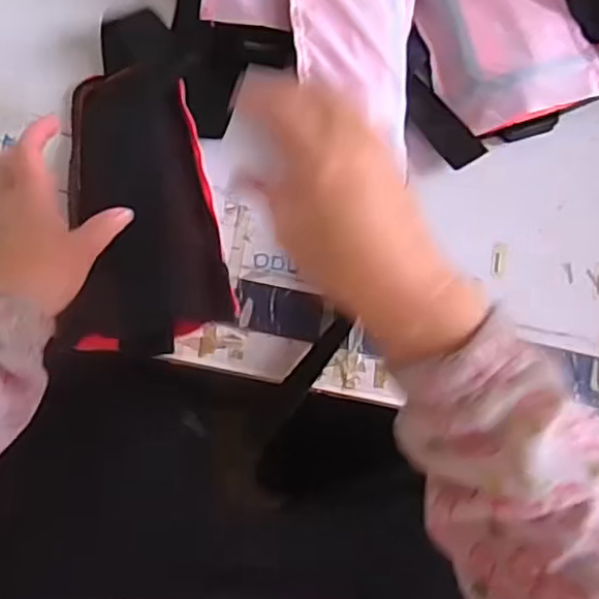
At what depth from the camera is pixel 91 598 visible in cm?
52.7

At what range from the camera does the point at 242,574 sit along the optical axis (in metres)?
0.553

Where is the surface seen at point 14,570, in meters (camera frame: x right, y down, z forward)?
(-0.238, 0.224, 0.507)

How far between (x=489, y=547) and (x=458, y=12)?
43.9 cm

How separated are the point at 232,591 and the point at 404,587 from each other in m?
0.141

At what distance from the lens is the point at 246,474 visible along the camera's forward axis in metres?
0.571

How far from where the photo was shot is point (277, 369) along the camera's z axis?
49.2cm

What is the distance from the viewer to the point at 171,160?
0.500 metres

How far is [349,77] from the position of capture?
1.699ft

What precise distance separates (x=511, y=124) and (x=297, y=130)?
30.4cm

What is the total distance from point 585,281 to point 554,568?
30.9cm

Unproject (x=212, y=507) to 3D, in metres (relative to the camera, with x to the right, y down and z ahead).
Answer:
(-0.082, 0.183, 0.565)

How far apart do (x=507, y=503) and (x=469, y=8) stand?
1.420 feet

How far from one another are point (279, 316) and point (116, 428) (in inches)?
7.49

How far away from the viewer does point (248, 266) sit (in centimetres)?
51.1

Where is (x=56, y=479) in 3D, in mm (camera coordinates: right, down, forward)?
(-215, 157, 537)

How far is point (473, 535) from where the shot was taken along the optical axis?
329 millimetres

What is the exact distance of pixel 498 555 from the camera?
324 mm
